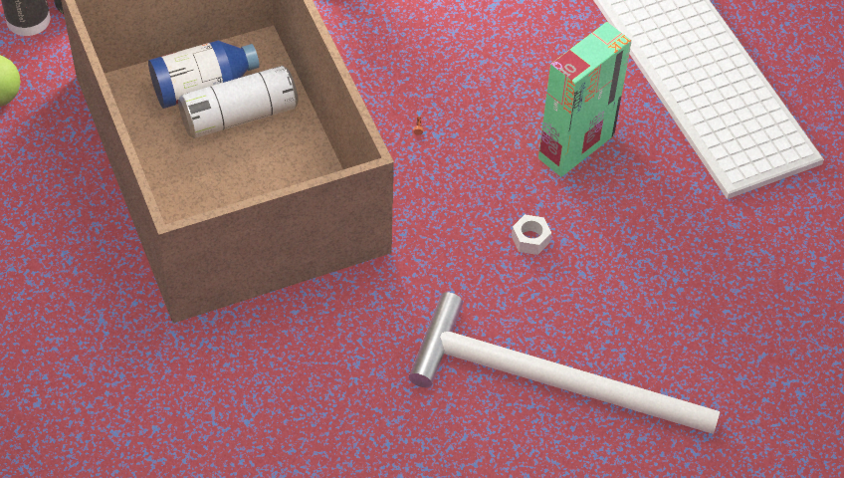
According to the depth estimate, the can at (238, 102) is 2.1 metres from the camera.
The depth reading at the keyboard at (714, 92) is 2.2 metres.
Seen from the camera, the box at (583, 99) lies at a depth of 2.0 metres.
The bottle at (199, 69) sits 2.1 metres from the camera.
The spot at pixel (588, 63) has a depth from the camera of 2.0 metres.
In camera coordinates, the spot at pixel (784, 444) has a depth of 1.9 metres.
